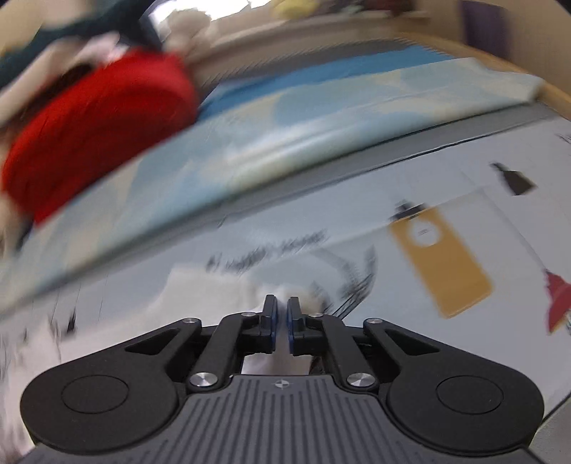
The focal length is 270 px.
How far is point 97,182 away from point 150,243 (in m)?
0.353

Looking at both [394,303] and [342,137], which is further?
[342,137]

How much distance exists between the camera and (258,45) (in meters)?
0.800

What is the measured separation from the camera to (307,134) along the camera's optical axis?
384mm

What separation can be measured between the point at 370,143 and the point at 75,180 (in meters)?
0.651

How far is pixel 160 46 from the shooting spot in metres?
0.518

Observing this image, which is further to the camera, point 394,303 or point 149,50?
point 149,50

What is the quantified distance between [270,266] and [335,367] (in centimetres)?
19.4

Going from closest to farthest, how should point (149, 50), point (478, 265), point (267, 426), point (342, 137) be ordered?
point (267, 426), point (478, 265), point (342, 137), point (149, 50)

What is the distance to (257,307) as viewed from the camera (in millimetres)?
225

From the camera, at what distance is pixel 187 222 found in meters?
0.338

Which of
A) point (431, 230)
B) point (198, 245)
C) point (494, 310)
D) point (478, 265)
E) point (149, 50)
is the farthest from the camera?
point (149, 50)

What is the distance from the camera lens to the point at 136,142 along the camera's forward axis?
49.3 centimetres

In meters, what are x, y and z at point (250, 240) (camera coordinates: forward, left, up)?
(0.286, 0.035, -0.001)

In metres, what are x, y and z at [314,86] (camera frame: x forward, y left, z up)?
(0.501, -0.068, 0.328)

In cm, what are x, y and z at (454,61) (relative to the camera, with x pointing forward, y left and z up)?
(49.7, -47.5, 49.2)

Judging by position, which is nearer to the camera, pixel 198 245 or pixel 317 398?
pixel 317 398

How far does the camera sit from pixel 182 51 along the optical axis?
784 millimetres

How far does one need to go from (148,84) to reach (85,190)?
305 millimetres

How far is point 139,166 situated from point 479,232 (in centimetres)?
57.9

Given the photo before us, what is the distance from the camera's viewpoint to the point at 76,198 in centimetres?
51.8

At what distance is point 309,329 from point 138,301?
0.825 feet

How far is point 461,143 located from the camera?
0.999 feet
